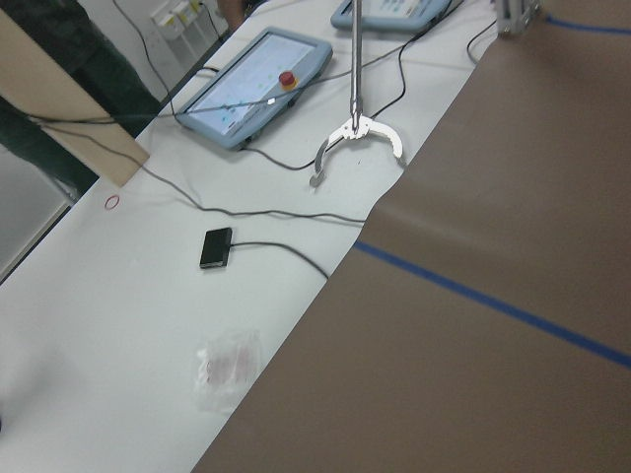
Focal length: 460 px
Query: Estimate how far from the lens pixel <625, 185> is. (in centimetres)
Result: 40.7 cm
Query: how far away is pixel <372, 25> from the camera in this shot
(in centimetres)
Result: 79.8 cm
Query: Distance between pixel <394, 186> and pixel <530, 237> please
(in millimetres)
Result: 146 mm
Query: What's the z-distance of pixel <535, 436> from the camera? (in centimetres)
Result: 35.0 cm
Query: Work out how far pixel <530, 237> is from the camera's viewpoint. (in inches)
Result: 16.4 in
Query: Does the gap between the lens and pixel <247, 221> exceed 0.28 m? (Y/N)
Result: Y
